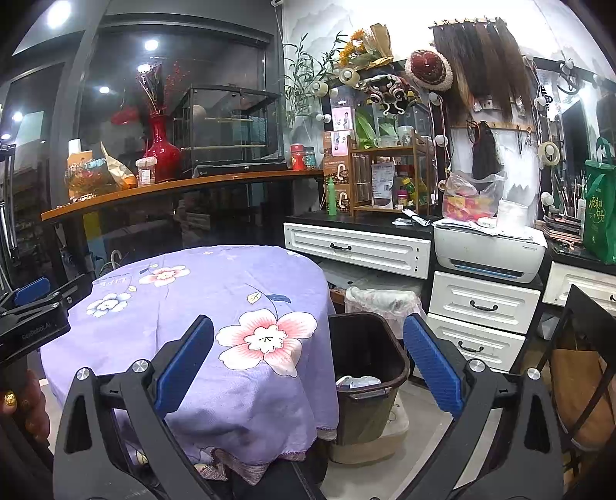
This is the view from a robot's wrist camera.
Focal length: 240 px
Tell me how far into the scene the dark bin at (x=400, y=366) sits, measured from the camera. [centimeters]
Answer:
46.8 cm
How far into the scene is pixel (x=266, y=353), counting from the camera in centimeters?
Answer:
29.7 cm
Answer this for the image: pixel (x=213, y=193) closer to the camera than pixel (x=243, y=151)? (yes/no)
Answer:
no
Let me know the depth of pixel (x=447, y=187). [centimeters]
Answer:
70.1 cm
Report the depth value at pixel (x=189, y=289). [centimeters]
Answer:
50.9 cm
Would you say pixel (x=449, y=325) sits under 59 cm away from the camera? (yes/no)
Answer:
no
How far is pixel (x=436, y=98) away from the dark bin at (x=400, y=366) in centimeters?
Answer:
109.2 cm
